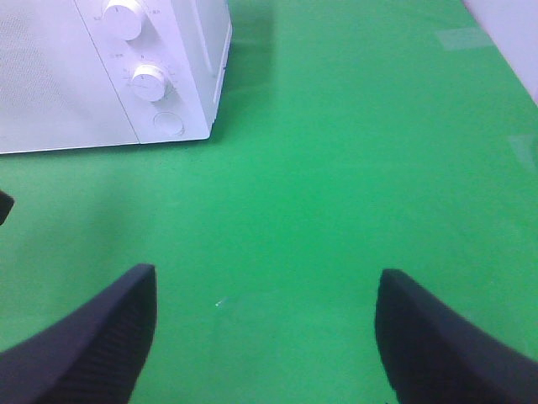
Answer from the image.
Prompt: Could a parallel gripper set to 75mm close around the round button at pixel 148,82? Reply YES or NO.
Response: YES.

